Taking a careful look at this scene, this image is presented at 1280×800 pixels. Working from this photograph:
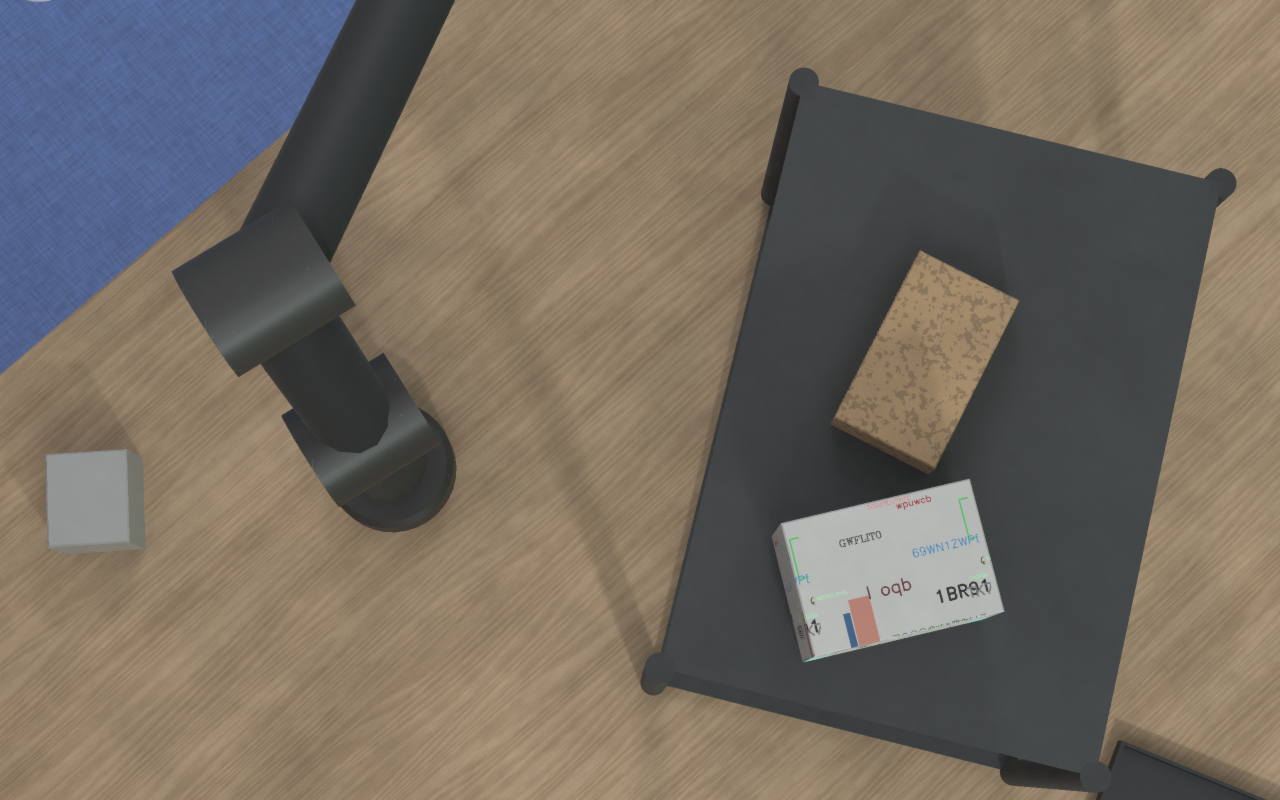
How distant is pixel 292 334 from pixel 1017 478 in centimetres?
40.7

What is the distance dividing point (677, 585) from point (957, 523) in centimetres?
34.8

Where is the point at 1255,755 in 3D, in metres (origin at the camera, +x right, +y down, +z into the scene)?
(0.405, 0.234, 1.441)

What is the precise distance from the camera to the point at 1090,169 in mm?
1241

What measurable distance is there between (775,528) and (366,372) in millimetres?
241

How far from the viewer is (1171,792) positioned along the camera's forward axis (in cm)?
143.4

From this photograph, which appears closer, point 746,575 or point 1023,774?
point 746,575

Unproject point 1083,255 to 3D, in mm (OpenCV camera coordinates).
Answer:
(249, -81, 1233)

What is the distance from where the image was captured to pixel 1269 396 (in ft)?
4.852

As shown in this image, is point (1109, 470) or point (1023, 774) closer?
point (1109, 470)

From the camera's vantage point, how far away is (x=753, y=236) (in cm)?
149.3

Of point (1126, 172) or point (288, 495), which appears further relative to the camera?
point (288, 495)

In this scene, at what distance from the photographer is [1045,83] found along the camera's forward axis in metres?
1.512

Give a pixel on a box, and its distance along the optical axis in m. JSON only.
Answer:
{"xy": [925, 362], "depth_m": 1.196}

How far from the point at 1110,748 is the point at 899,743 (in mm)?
140

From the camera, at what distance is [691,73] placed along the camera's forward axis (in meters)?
1.511

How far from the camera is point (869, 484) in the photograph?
121.2 centimetres

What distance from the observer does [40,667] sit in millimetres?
1443
